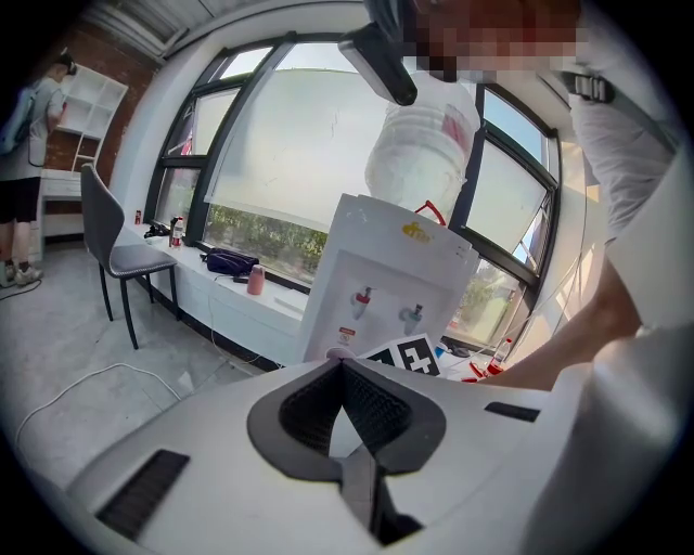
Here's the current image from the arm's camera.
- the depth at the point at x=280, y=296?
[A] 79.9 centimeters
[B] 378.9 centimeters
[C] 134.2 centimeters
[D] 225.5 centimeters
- A
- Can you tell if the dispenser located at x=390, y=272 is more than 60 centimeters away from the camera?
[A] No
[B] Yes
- A
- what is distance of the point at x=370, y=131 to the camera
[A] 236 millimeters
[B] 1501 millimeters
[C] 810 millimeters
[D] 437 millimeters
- C
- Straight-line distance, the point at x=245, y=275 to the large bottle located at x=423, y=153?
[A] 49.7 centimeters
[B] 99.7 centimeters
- B
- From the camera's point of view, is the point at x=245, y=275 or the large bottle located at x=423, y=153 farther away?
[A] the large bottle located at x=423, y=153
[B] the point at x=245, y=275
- B
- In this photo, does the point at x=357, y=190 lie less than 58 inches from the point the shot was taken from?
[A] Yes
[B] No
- A
